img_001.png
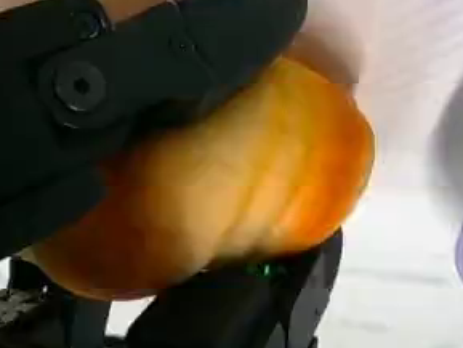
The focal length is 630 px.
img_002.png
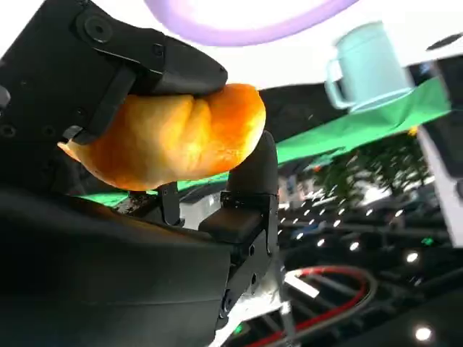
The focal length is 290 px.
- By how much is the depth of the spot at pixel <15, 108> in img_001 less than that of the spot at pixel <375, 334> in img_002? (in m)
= 3.154
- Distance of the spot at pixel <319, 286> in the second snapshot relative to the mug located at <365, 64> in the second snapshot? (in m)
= 4.642
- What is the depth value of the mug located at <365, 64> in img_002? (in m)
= 0.359
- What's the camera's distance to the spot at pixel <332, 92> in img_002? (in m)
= 0.389
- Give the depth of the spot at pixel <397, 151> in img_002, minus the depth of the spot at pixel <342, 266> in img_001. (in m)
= 3.160
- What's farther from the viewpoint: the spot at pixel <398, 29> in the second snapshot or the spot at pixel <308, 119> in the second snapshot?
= spot at pixel <308, 119> in the second snapshot
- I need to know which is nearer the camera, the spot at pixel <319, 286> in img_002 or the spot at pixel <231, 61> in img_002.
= spot at pixel <231, 61> in img_002
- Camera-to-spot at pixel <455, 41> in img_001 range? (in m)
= 0.137
